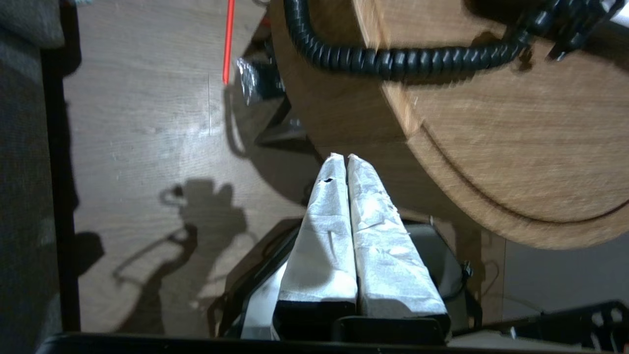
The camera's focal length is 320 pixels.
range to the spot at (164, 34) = 0.761 m
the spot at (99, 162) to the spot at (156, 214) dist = 0.166 m
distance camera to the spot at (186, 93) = 0.782 m
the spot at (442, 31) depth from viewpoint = 0.208 m
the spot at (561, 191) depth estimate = 0.239 m
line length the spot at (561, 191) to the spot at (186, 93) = 0.770 m
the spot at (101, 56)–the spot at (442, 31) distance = 0.774 m
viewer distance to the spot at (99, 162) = 0.719 m
